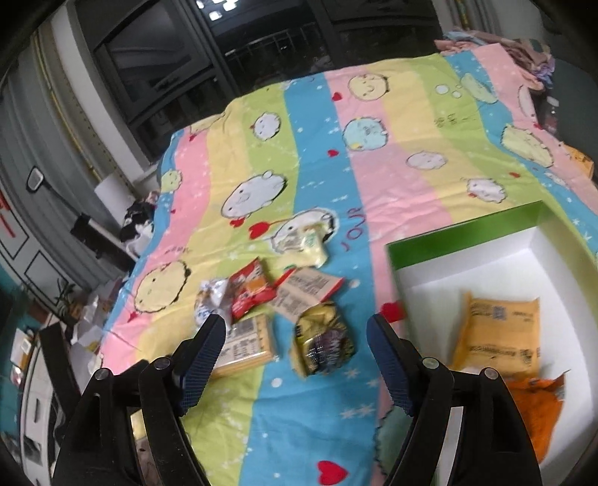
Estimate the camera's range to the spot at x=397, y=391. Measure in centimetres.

7.1

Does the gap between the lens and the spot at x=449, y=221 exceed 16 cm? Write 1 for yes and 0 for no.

1

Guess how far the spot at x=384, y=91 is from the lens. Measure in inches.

16.8

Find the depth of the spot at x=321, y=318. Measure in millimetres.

190

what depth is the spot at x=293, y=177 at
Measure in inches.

19.2

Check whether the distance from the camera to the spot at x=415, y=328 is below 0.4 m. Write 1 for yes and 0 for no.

1

